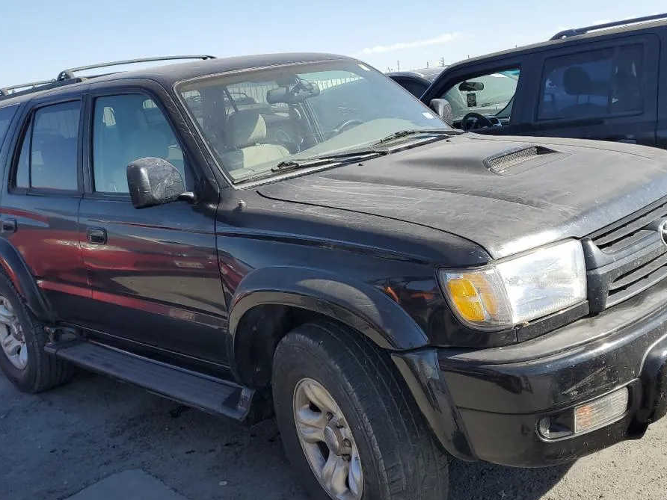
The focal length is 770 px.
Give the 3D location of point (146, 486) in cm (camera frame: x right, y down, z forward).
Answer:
(-92, 116, 377)

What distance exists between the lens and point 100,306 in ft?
14.3

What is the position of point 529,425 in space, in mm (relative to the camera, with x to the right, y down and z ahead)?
(632, 568, 2471)

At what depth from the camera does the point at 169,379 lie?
389cm

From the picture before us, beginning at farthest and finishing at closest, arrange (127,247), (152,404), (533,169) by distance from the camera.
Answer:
(152,404) → (127,247) → (533,169)

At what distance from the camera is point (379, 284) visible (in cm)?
268

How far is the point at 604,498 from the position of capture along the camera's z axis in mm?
3095

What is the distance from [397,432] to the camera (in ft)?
8.97

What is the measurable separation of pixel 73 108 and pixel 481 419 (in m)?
3.14

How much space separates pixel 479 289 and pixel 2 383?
4.42 metres

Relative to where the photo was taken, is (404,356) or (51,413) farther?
(51,413)

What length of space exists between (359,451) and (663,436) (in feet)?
5.24

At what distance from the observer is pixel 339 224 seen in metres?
2.89

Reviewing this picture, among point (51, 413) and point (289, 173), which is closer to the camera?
point (289, 173)

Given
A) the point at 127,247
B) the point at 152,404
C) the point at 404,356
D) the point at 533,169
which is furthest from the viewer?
the point at 152,404

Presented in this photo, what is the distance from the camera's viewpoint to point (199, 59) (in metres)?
4.49

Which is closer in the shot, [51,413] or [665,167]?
[665,167]

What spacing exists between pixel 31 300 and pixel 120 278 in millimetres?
1182

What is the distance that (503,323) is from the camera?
8.27 ft

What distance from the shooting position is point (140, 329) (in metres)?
4.14

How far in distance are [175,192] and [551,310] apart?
1.72 meters

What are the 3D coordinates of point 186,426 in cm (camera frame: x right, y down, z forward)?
(-84, 101, 440)

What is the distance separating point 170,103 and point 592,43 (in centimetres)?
309
